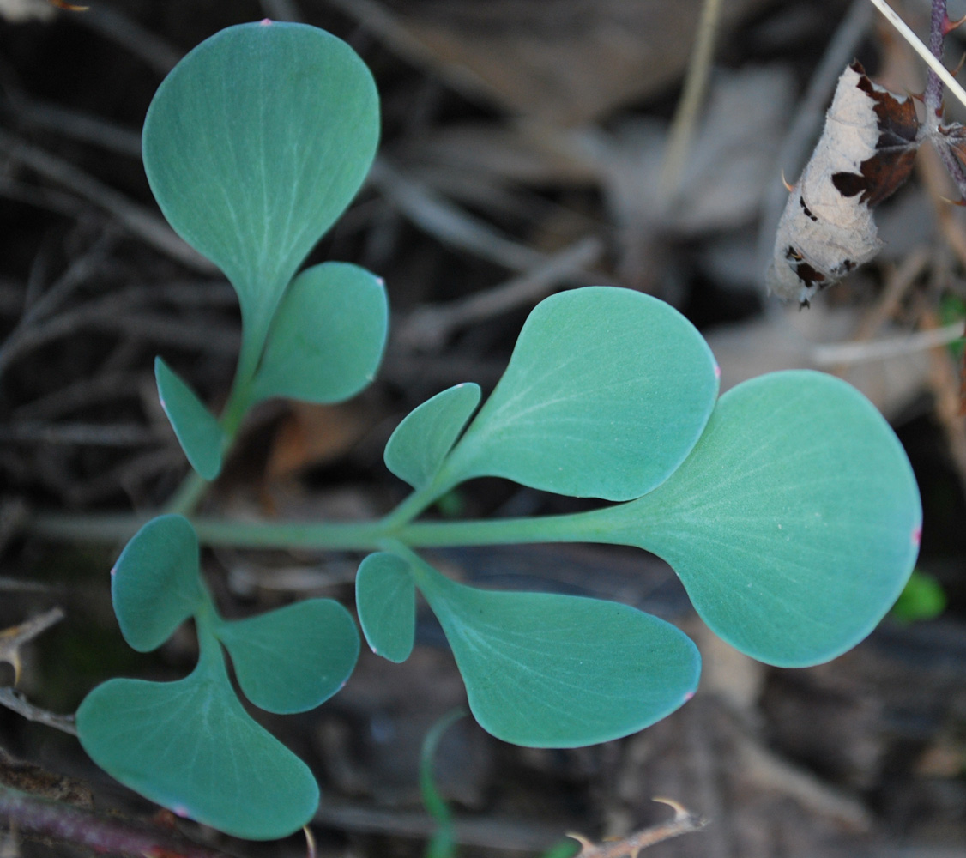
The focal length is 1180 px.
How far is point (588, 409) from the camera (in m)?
0.09
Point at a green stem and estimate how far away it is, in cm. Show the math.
Position in the image: (342, 529)
Edges: (33, 529), (607, 539)
Apparent span = √((607 − 33)² + (539 − 529)²) = 574 px
Physical span ≈ 5.3 cm
Distance = focal length × physical span / apparent span = 1180 × 5.3 / 574 = 10.9 cm
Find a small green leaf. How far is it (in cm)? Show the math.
Position in the image: (262, 152)
Edges: (247, 335), (288, 24)
Apparent span = √((288 − 247)² + (335 − 24)²) = 314 px
Physical span ≈ 2.4 cm
Distance = focal length × physical span / apparent span = 1180 × 2.4 / 314 = 9.0 cm
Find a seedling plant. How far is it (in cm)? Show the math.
Position in the image: (552, 421)
Edges: (159, 363), (872, 625)
Apparent span = √((872 − 159)² + (625 − 363)²) = 760 px
Physical span ≈ 5.8 cm
Distance = focal length × physical span / apparent span = 1180 × 5.8 / 760 = 9.0 cm
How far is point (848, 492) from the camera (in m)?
0.08
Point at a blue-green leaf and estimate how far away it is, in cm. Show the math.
Position in the image: (786, 519)
Edges: (707, 623), (869, 403)
Apparent span = √((869 − 707)² + (623 − 403)²) = 273 px
Physical span ≈ 2.0 cm
Distance = focal length × physical span / apparent span = 1180 × 2.0 / 273 = 8.6 cm
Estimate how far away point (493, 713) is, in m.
0.09
